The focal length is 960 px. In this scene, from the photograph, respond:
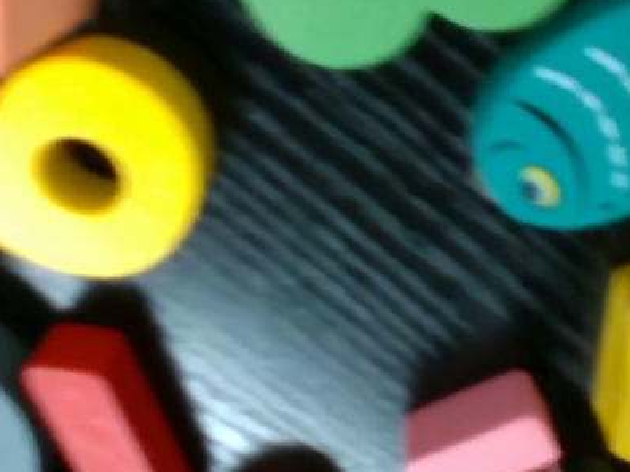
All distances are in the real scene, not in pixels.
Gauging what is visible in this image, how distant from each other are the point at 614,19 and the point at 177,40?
4.7 cm

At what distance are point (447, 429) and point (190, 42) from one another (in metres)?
0.06

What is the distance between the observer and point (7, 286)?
0.12 metres

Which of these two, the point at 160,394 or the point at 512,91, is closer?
the point at 512,91

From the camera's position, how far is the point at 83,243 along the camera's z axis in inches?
4.33

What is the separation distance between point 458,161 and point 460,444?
0.04 m

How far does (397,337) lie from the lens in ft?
0.41

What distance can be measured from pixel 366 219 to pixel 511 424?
31mm

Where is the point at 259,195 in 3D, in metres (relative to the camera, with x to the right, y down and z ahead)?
(-0.007, -0.005, 0.118)

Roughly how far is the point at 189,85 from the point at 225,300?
2.9cm

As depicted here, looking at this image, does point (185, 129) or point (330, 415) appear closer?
point (185, 129)

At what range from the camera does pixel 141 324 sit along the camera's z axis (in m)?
0.13

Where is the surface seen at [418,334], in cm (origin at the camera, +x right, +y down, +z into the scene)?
(1.3, 1.3, 12.4)

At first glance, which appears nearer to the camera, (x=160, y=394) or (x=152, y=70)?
(x=152, y=70)

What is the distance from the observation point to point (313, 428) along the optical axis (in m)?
0.13

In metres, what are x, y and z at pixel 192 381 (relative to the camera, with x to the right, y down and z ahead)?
(-0.017, 0.020, 0.130)

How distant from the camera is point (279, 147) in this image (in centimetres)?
11.5

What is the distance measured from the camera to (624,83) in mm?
98

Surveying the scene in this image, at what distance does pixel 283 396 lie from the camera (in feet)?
0.43

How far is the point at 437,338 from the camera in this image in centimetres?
12.5

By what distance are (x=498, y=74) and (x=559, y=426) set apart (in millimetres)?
52
